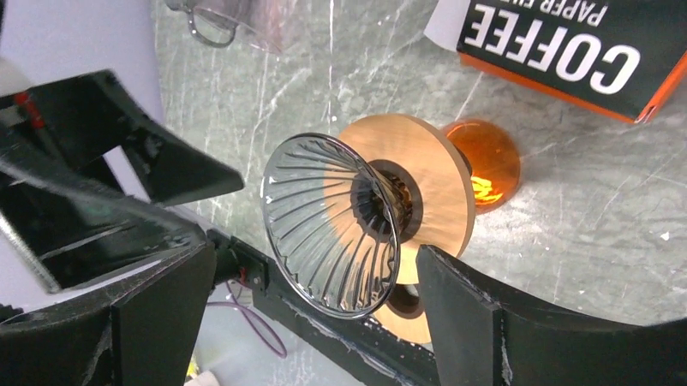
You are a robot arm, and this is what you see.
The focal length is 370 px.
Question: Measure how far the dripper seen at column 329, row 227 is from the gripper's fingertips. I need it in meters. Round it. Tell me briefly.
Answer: I'd put it at 0.10 meters.

